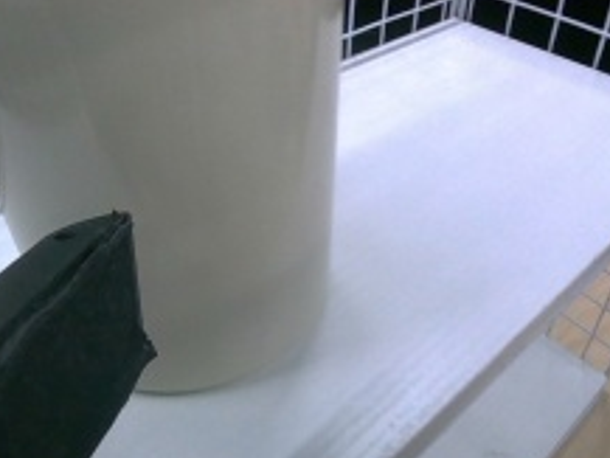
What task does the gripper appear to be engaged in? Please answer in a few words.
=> Handling or approaching a cylindrical object
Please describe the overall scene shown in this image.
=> A large, off-white cylindrical object stands on a white surface, with a dark, angular gripper finger close to it at the lower left. White wire grid panels are visible behind the surface against a dark background. A tan area appears beyond the edge of the surface at the right.
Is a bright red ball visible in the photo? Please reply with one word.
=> No
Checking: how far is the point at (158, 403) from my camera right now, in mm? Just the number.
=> 174
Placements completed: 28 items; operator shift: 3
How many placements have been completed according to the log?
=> The log states that 28 items have been placed.
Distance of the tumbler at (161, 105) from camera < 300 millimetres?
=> Yes
